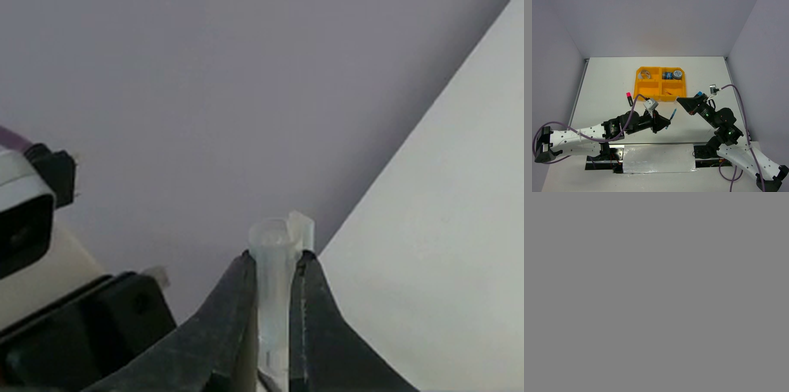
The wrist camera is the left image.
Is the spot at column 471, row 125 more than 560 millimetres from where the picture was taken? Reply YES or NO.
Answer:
YES
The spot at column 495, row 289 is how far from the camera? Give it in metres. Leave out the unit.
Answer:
0.572
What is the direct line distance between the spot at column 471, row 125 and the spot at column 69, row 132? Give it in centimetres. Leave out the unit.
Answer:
45.5
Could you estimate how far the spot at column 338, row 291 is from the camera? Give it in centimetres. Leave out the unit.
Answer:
76.4
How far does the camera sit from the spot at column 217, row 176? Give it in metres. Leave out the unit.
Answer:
0.842
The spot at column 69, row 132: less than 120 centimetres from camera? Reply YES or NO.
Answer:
YES
